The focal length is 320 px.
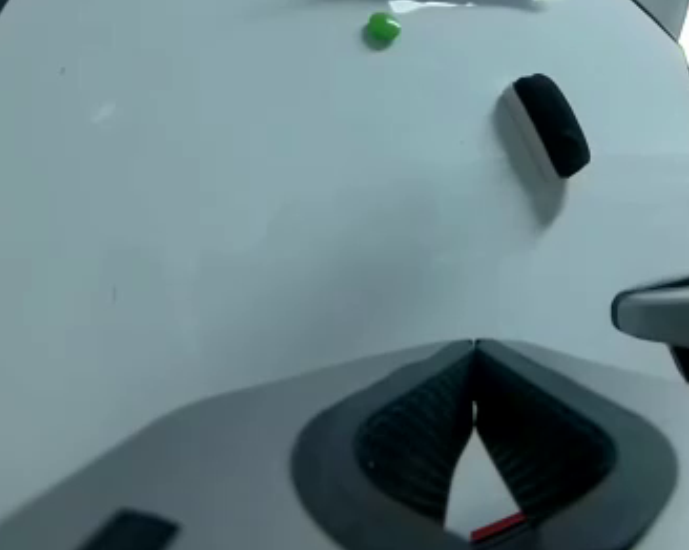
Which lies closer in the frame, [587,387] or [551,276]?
[587,387]

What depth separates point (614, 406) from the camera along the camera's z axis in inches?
2.27

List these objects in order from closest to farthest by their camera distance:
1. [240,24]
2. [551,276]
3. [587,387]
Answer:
[587,387] → [240,24] → [551,276]

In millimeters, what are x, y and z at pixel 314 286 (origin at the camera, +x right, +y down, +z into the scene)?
(-19, 7, 216)

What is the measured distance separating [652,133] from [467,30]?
0.36 m

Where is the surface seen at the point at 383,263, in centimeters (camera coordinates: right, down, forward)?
(2.6, -0.8, 22.3)

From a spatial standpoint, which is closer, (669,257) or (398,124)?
(398,124)

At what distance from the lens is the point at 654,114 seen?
0.970ft

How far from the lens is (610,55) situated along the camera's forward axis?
277mm

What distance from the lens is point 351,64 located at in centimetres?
21.8

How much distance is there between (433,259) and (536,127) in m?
0.15

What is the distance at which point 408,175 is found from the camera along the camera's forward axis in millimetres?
226

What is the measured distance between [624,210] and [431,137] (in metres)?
0.27

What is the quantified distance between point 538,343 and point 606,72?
392mm

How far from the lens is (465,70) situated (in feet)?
0.77

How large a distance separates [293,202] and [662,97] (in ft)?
2.10

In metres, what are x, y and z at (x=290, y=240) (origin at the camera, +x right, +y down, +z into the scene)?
(-0.034, -0.021, 0.214)

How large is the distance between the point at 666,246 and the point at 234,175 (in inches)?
20.26

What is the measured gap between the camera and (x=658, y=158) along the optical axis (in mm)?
292

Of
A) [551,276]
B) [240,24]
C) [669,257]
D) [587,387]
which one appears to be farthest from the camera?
[669,257]

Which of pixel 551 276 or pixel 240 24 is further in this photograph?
pixel 551 276

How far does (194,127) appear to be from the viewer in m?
0.20

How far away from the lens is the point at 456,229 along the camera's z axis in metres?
0.23
